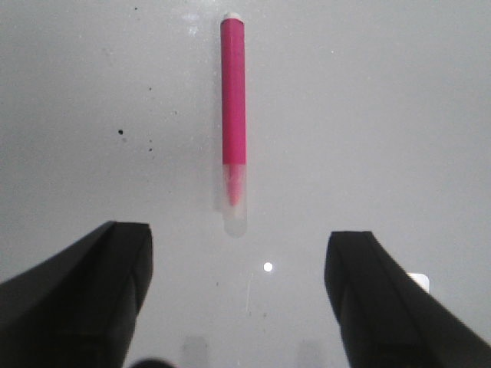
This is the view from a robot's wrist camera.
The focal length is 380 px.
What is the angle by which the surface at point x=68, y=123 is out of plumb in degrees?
90 degrees

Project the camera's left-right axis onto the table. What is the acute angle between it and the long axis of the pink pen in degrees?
89 degrees

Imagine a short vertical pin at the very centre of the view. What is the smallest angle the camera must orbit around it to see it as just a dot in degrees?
2 degrees

